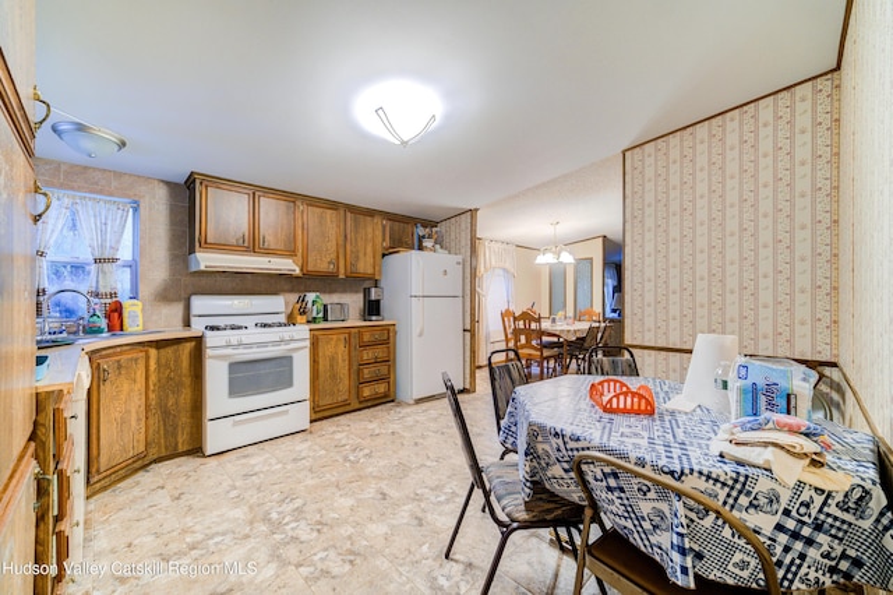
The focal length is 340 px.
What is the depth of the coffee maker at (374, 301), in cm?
414.8
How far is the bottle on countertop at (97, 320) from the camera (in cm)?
258.0
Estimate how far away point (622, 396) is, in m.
1.28
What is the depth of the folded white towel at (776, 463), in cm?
79.5
